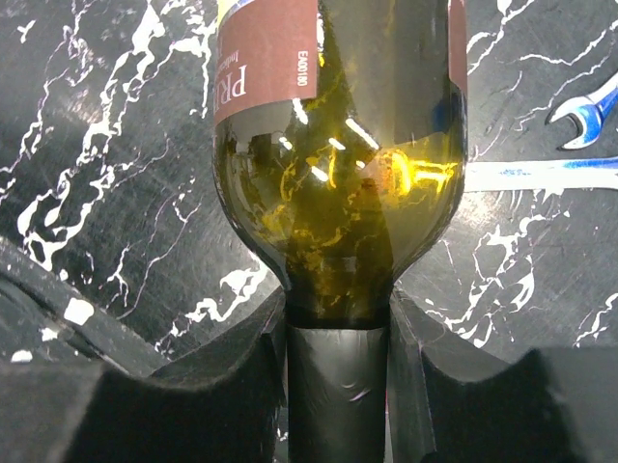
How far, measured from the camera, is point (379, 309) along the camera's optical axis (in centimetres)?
11.2

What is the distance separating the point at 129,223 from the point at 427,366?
277 millimetres

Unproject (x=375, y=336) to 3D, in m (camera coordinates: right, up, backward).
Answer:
(0.018, -0.028, -0.109)

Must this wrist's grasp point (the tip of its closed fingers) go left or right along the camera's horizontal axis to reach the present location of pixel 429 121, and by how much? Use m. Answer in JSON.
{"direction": "right", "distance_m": 0.017}

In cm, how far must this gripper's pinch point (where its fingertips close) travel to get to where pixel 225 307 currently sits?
17.3

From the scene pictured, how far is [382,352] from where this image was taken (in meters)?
0.111

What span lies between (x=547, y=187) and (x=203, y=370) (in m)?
0.262

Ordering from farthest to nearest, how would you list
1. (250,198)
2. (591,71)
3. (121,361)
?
(121,361) → (591,71) → (250,198)

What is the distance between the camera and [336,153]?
0.312 ft

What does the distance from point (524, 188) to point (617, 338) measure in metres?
0.124

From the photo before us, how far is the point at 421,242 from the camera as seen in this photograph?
10.8 cm

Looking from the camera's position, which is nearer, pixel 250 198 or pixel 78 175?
pixel 250 198

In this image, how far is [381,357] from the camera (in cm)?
11.1

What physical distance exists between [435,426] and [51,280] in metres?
0.332

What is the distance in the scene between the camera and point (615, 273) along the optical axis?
264mm

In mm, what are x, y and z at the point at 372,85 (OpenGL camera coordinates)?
(14, 33, -93)

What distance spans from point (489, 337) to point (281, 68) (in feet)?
0.827

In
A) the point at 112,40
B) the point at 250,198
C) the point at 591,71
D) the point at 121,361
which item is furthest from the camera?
the point at 121,361

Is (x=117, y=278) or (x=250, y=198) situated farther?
(x=117, y=278)

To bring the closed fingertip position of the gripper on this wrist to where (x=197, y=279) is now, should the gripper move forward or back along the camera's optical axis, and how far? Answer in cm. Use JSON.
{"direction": "forward", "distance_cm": 15.5}

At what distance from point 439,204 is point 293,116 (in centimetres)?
4.2

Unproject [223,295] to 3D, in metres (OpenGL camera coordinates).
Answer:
(-0.060, -0.045, -0.302)

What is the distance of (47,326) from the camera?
0.326m

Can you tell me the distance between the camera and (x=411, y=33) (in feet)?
0.310

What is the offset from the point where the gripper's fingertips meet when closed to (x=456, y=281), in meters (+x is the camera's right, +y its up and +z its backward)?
(0.090, -0.013, -0.130)

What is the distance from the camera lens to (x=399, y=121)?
9.5cm
